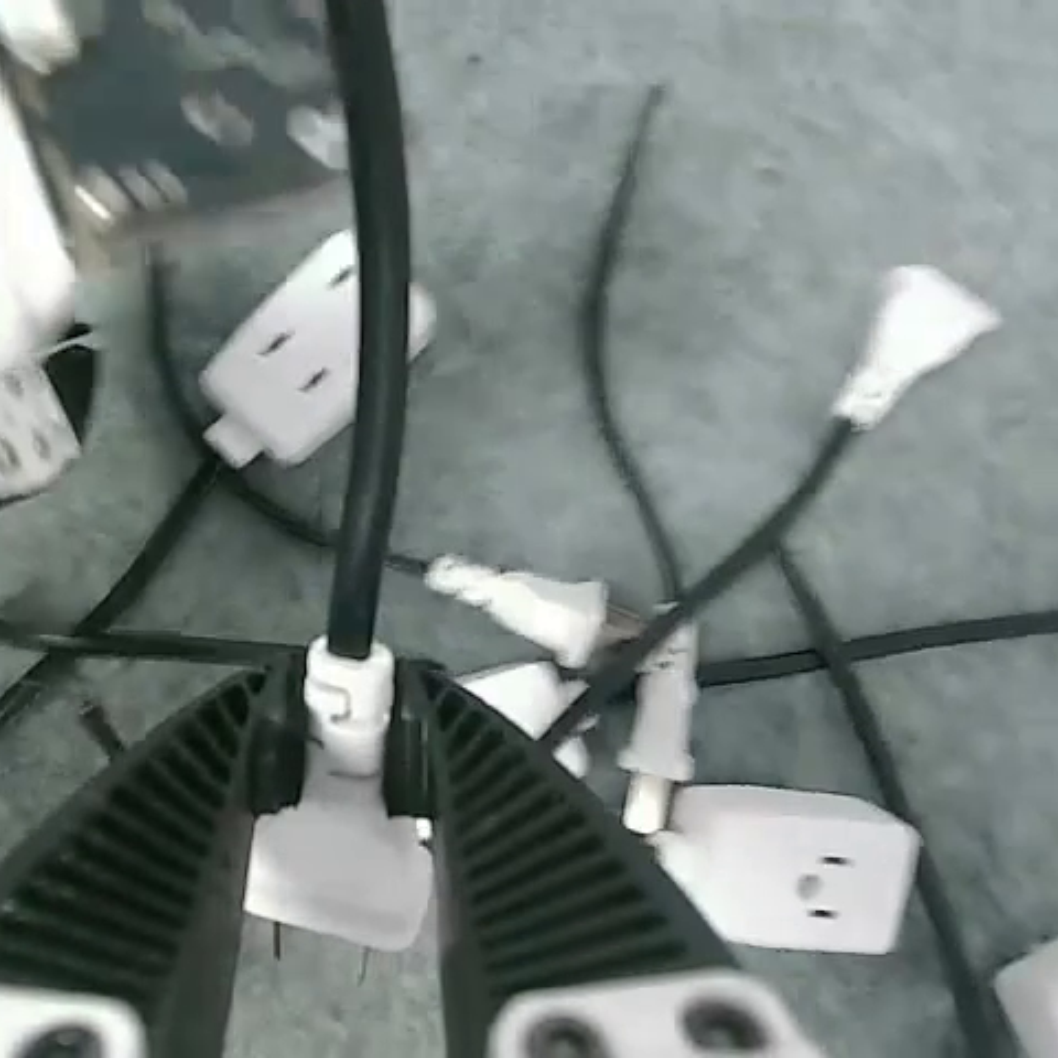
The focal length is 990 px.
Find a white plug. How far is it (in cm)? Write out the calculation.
Pixel: (785, 869)
Endpoints: (781, 949), (795, 791)
Size in the image = √((795 - 781)² + (949 - 791)²) = 159 px
True size ≈ 3.3 cm
Depth = focal length · true size / size in the image = 990 · 3.3 / 159 = 20.5 cm
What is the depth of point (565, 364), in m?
0.246
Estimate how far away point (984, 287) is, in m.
0.253
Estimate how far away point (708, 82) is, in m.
0.256
